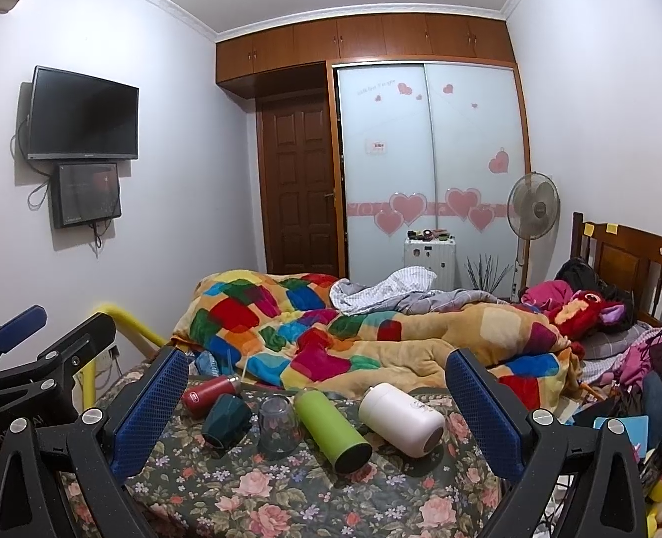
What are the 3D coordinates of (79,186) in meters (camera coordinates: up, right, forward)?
(0.375, -1.130, 1.005)

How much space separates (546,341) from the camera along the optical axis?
2.349 feet

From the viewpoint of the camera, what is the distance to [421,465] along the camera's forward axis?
395 millimetres

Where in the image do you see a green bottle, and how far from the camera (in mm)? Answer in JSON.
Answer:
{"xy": [333, 431], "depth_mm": 422}

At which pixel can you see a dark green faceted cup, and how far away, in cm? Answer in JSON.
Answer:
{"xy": [227, 420], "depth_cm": 45.7}

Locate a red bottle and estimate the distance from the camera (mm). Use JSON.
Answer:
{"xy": [210, 392], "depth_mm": 537}

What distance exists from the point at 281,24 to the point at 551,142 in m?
2.281

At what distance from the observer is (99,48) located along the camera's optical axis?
94.5cm

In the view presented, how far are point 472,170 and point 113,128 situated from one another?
236.3 cm

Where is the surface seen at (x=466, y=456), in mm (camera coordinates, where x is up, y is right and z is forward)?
(-304, 224, 397)

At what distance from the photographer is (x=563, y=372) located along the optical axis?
2.093ft

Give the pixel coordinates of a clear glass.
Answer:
[279,424]

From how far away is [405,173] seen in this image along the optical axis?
7.198 ft

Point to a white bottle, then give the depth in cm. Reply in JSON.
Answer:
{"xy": [402, 419], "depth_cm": 41.6}

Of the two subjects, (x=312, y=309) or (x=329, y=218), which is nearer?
(x=312, y=309)

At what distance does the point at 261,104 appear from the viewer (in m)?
2.814

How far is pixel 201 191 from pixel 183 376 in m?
2.371

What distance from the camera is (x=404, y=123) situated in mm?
2092

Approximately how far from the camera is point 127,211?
1.416 m

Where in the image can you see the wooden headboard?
[646,255]

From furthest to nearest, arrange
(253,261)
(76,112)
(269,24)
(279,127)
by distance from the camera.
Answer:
(253,261) → (279,127) → (269,24) → (76,112)

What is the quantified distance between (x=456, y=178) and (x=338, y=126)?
980 mm
